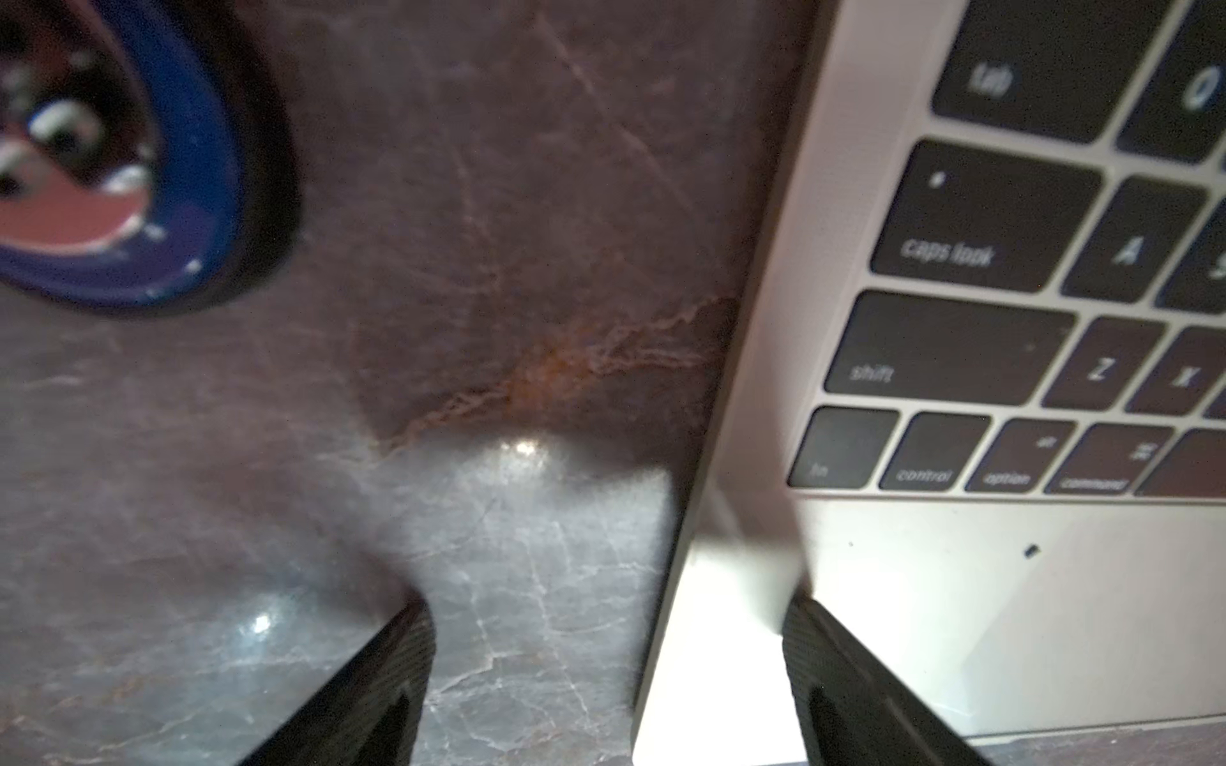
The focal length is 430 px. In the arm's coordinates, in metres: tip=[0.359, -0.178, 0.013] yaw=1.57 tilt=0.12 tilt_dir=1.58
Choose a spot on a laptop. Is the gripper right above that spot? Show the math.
Laptop: at (964, 466)
Going straight down, the gripper lands at: (607, 602)
Gap right in the image ≈ 0.067 m
Gap up in the image ≈ 0.037 m
Image right, in the arm's axes = (cos(yaw), sin(yaw)) = (cos(1.57), sin(1.57)) = (0.001, 1.000)
Image up, in the arm's axes = (-sin(yaw), cos(yaw)) = (-1.000, 0.001)
Move = gap right * image right + gap up * image up = 0.067 * (0.001, 1.000) + 0.037 * (-1.000, 0.001) = (-0.037, 0.067) m
New position = tip + move = (0.359, -0.178) + (-0.037, 0.067) = (0.322, -0.111) m
Distance to move = sqrt((-0.037)^2 + 0.067^2) = 0.077 m
Lined up (within 0.02 m)? 0.077 >= 0.02, so no
